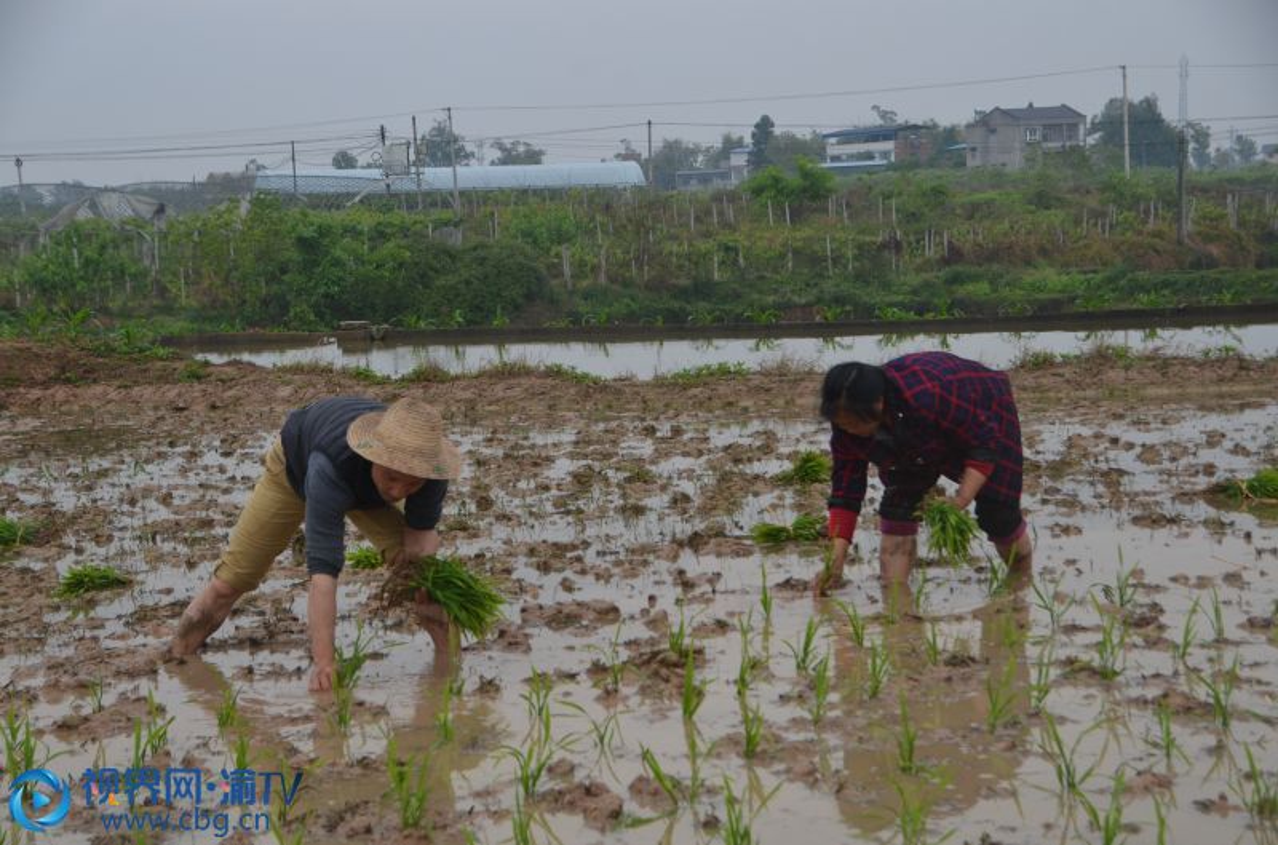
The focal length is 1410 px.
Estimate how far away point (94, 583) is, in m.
6.30
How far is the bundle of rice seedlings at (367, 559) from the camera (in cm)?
662.9
